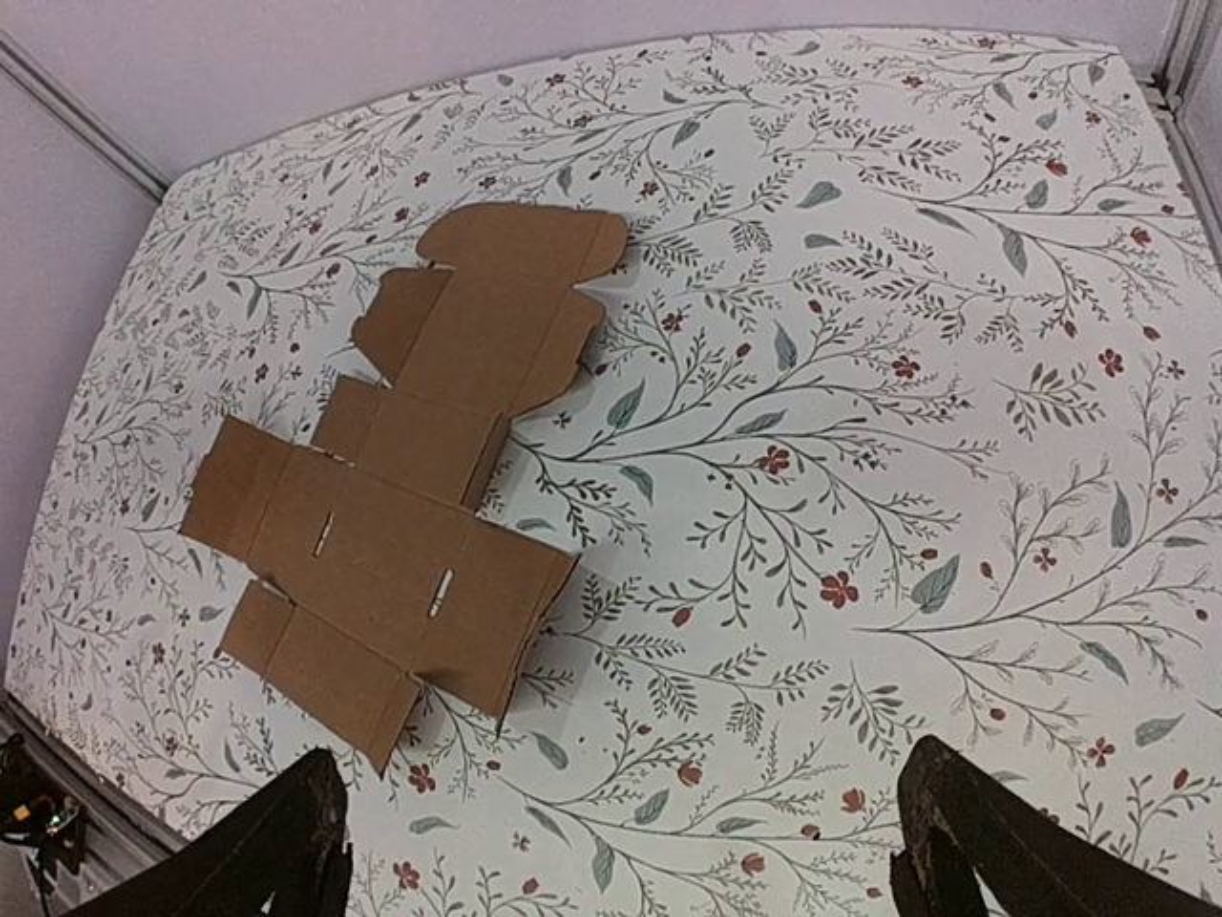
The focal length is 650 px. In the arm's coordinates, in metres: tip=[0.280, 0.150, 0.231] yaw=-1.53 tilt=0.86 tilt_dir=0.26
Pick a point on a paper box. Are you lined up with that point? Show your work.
Paper box: pixel (403, 480)
Going straight down, the gripper lands at: (736, 733)
Error right in the image: about -0.196 m
Error up in the image: about 0.155 m
Image right, in the arm's axes = (cos(yaw), sin(yaw)) = (cos(-1.53), sin(-1.53)) = (0.041, -0.999)
Image up, in the arm's axes = (-sin(yaw), cos(yaw)) = (0.999, 0.041)
Move = error right * image right + error up * image up = -0.196 * (0.041, -0.999) + 0.155 * (0.999, 0.041) = (0.147, 0.202) m
Goal = tip + move = (0.280, 0.150) + (0.147, 0.202) = (0.427, 0.352) m
Distance to move = sqrt(0.147^2 + 0.202^2) = 0.250 m
Lined up (within 0.02 m)? 0.250 >= 0.02, so no
